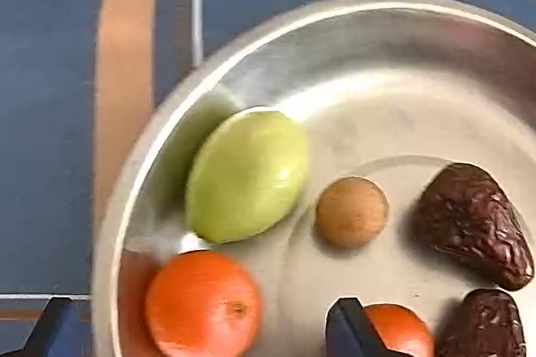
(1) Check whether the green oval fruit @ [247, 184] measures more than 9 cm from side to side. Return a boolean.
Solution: False
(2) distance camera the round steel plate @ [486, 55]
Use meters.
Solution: 0.177 m.
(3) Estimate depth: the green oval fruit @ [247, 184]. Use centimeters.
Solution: 15.9 cm.
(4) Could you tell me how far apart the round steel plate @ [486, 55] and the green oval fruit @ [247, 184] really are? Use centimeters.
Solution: 11.8 cm.
